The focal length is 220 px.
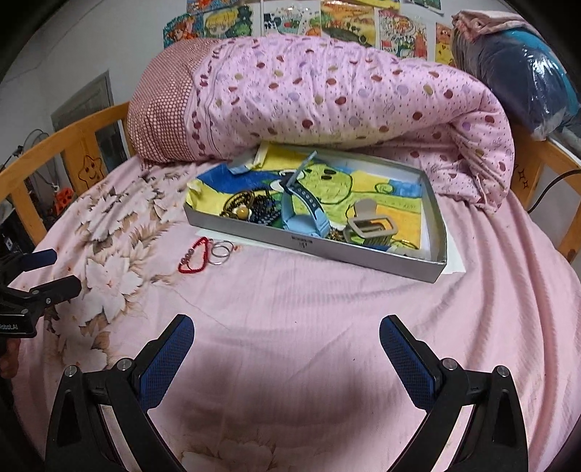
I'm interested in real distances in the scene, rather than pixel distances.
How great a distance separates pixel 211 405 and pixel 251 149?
441mm

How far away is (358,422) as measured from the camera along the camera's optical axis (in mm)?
124

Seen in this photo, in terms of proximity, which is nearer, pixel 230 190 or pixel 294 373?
pixel 294 373

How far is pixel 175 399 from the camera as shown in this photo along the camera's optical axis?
0.137 metres

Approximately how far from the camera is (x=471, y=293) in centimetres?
18.8

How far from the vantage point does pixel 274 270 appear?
0.243 m

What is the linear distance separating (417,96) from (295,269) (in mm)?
340

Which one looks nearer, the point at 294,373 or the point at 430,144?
the point at 294,373

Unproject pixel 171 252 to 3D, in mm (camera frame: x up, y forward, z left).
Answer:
(1, 268, 152)

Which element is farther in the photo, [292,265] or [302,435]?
[292,265]

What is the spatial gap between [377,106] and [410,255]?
25.6 centimetres

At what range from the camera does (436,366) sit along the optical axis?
0.201 ft

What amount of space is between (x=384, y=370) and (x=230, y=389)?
0.126 metres

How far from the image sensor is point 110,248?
27.2 centimetres

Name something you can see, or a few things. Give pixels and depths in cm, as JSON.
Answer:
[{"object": "tray", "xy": [326, 250], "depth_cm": 24.3}]

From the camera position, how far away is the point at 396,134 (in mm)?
330

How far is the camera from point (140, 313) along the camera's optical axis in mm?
197

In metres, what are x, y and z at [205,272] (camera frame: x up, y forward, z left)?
(-0.022, 0.242, 0.092)
